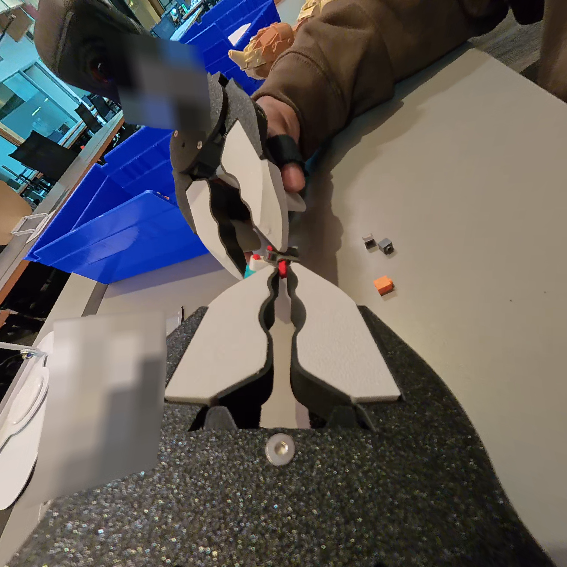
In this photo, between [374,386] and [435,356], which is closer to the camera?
[374,386]

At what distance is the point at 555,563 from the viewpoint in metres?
0.090

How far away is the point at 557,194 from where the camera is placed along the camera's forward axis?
5.91 inches

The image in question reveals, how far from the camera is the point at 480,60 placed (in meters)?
0.238

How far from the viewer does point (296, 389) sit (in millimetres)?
74

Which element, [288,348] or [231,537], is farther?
[288,348]

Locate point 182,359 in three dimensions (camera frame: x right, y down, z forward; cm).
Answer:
(-3.1, 2.3, 7.4)

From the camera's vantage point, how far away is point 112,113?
4.545m

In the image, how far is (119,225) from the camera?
25.7cm

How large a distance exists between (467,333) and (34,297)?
231.7cm

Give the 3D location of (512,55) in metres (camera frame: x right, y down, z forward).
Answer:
(0.210, -0.209, 0.224)

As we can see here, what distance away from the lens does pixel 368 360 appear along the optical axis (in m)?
0.073

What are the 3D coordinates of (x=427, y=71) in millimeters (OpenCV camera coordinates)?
(159, -233, 269)

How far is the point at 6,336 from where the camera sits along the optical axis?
1.407 metres

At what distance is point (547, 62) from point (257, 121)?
22.8 centimetres

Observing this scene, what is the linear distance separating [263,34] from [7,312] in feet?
5.465

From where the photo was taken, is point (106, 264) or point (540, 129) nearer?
point (540, 129)

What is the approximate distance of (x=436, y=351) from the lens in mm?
141

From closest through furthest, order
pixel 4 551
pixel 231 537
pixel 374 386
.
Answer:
pixel 231 537, pixel 374 386, pixel 4 551

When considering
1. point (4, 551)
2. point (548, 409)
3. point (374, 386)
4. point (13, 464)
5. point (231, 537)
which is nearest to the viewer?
point (231, 537)

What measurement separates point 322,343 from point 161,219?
229mm

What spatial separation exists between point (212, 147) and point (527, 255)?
21.6cm

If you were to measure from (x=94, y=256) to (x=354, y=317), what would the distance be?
1.201 ft
